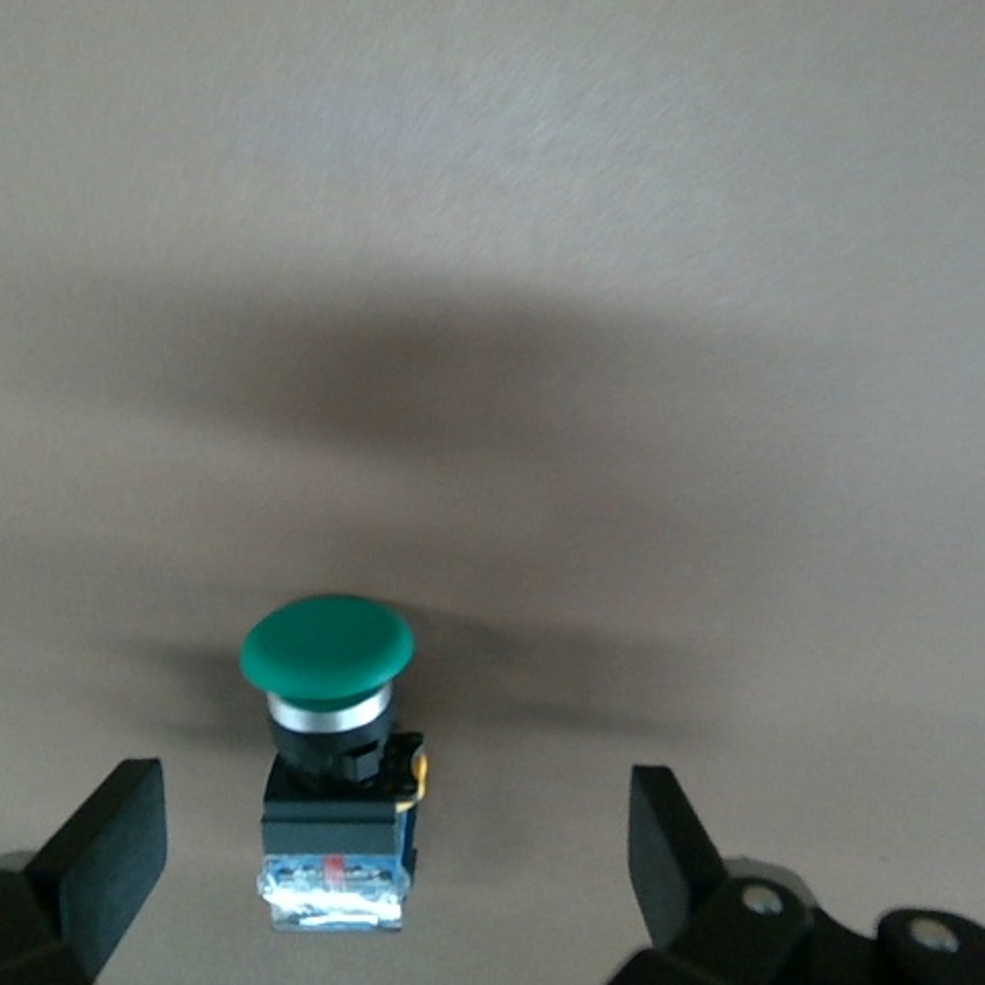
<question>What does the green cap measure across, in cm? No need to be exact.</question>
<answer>4 centimetres.</answer>
